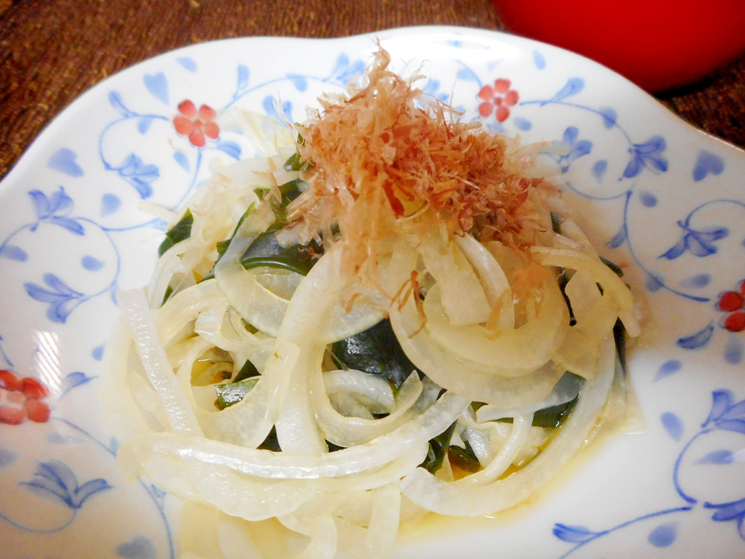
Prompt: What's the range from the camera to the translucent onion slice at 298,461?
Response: 104 mm

